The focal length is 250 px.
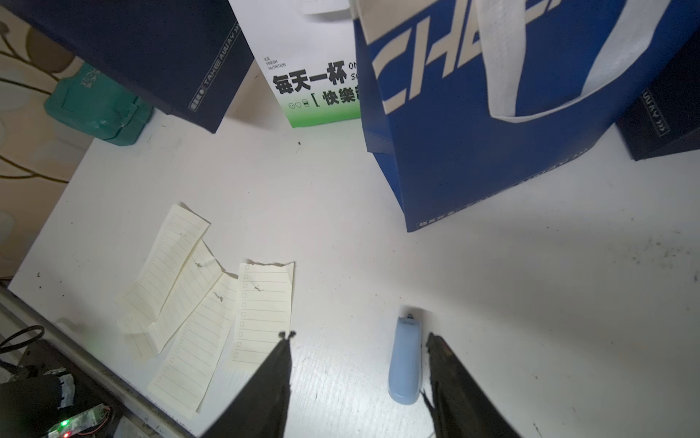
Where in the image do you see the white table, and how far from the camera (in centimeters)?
[340,212], 29.2 centimeters

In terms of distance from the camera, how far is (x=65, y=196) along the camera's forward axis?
17.35 inches

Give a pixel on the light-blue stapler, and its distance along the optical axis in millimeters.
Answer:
(405, 360), 205 millimeters

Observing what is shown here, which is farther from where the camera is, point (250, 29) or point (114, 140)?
point (114, 140)

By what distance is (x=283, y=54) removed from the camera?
24.7cm

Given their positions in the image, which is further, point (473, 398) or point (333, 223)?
point (333, 223)

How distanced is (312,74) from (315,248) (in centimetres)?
17.9

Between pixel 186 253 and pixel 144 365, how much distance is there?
13.2 cm

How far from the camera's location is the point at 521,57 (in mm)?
133

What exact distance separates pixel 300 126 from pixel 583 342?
0.36 m

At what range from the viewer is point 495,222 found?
9.71 inches

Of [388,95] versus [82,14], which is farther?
[82,14]

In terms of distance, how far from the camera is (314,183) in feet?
1.03

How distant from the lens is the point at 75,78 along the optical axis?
0.44 metres

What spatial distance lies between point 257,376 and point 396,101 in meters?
0.12

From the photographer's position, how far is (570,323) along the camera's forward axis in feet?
0.69

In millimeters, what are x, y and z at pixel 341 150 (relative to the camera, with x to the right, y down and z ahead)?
(-18, -77, 316)

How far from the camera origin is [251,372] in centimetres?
26.6

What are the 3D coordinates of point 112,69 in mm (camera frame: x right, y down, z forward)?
(-205, -113, 205)
